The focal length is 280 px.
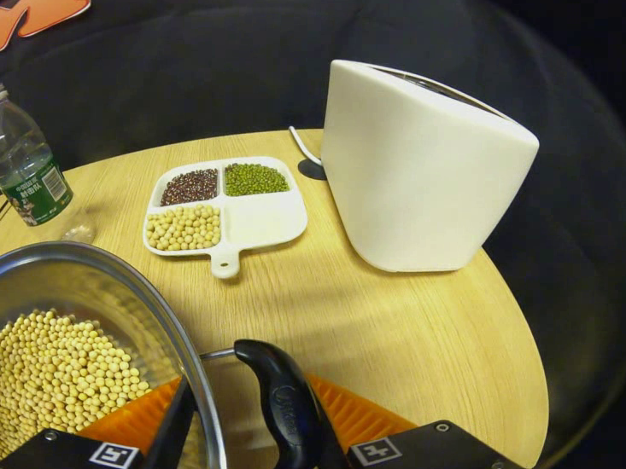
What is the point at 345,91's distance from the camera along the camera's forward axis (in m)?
0.22

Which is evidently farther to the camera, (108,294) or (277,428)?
(108,294)

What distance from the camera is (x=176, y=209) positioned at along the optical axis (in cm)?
24.6

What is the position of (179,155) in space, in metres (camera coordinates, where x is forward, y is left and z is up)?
(0.374, 0.198, 0.146)

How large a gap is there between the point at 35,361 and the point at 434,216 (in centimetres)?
32.6

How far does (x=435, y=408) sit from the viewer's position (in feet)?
0.48

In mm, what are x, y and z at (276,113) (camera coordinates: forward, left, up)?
(483, 56, 268)

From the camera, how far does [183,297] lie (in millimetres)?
193

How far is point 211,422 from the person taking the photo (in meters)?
0.07

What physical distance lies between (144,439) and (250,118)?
1.775 feet

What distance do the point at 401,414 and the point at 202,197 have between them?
291 millimetres

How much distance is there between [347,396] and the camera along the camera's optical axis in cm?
10.8

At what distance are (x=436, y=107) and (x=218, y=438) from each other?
7.97 inches

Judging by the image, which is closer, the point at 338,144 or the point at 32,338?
the point at 32,338

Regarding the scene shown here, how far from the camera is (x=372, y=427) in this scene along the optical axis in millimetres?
80

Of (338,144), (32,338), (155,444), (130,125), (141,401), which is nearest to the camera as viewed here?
(155,444)

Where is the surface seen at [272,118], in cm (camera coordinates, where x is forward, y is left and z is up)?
(48.7, 6.5, 26.0)

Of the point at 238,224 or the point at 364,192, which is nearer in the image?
the point at 364,192

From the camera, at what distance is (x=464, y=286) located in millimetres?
232

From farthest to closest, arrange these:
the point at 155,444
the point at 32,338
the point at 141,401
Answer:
the point at 32,338 > the point at 141,401 > the point at 155,444

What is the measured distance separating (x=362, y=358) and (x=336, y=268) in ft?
0.29

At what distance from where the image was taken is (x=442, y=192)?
0.530 feet

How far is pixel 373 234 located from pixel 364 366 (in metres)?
0.11
